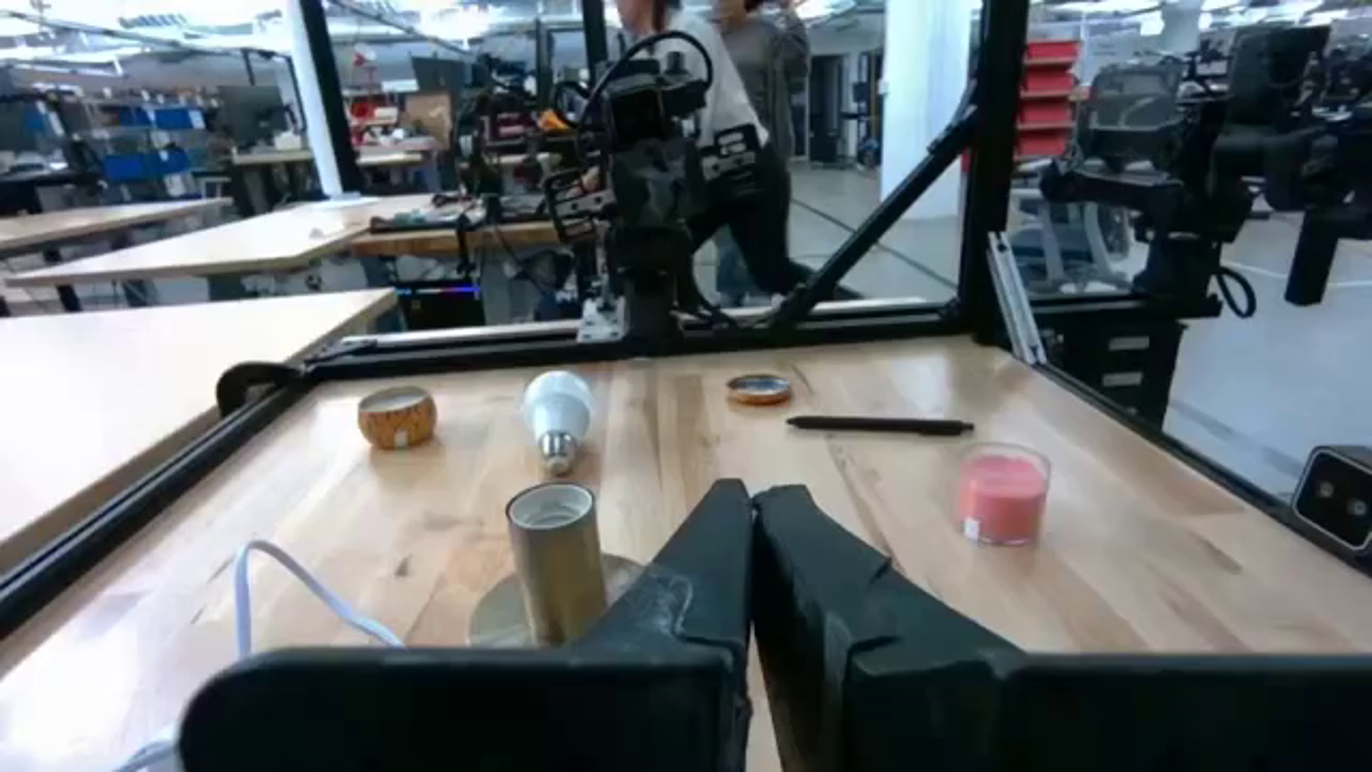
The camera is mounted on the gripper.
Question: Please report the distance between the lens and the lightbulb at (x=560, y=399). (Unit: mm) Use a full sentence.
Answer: The lightbulb at (x=560, y=399) sits 525 millimeters from the camera.

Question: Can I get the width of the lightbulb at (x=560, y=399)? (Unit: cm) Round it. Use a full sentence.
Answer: Width-wise, the lightbulb at (x=560, y=399) comes in at 5 centimeters.

